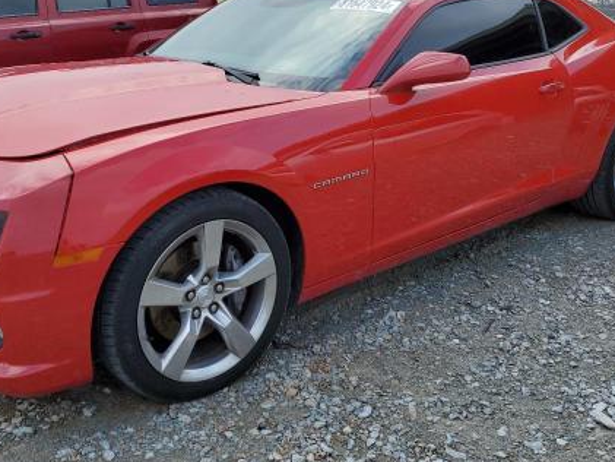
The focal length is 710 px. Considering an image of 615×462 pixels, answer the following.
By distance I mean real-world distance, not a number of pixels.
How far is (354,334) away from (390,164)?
29.0 inches

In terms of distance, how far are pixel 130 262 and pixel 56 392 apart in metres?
0.58

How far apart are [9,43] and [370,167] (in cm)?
398

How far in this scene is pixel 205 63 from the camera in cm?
328

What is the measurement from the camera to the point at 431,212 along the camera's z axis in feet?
10.6

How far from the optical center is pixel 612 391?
2.78 meters

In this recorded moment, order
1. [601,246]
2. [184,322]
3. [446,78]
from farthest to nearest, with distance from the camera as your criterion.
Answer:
1. [601,246]
2. [446,78]
3. [184,322]

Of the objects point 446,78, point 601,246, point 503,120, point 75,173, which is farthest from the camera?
point 601,246

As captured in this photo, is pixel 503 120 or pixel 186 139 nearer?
pixel 186 139

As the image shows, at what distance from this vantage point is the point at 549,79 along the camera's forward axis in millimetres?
3731

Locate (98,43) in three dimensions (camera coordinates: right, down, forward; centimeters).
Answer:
(-180, -161, 596)

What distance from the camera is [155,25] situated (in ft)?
20.6

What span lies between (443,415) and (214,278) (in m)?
0.93

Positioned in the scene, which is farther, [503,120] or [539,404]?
[503,120]

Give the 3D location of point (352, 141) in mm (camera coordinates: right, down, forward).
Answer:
(176, -352, 2790)

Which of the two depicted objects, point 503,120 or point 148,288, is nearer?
point 148,288

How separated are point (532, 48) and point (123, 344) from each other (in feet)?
8.77

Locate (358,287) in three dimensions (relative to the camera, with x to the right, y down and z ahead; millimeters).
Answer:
(246, 271, 3511)

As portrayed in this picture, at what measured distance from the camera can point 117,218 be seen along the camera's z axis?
2149 mm

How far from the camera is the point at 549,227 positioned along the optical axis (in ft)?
14.7

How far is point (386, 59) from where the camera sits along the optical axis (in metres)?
3.00

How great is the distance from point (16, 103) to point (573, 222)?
11.2 feet

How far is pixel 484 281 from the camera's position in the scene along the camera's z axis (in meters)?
3.67
